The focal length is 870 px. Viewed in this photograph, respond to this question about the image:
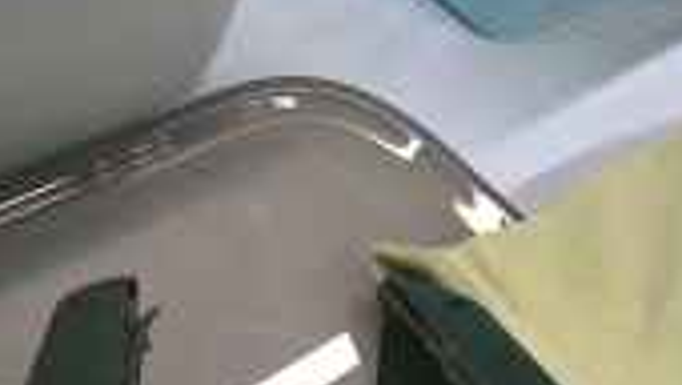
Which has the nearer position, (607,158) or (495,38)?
(607,158)

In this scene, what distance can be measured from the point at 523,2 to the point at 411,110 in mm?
49

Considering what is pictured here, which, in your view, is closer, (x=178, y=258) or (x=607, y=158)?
(x=178, y=258)

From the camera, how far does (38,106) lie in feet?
0.510

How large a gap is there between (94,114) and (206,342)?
5.1 centimetres

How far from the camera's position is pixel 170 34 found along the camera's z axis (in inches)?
6.73

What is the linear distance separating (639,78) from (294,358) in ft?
0.496

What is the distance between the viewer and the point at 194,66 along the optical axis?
0.618 ft

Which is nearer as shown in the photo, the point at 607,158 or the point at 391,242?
the point at 391,242

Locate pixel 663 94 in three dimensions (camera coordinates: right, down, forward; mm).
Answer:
(87, -26, 267)

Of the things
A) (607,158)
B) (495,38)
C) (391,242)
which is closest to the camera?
(391,242)

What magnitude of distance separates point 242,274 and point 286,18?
88mm

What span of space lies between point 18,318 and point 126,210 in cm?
3.4

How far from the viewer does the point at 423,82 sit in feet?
0.773

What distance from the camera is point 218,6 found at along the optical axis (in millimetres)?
179

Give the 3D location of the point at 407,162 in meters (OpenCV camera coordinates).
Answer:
(0.014, -0.006, 0.209)

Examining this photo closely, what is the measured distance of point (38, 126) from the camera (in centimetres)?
15.9

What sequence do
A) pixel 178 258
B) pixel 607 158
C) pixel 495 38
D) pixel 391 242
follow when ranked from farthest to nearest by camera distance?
pixel 495 38 → pixel 607 158 → pixel 391 242 → pixel 178 258

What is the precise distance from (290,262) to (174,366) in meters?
0.036

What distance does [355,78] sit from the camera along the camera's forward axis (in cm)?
22.8

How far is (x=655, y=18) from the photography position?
294 millimetres

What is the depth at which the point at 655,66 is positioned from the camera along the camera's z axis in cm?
27.5

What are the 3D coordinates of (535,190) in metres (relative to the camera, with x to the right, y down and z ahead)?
(0.045, 0.000, 0.221)
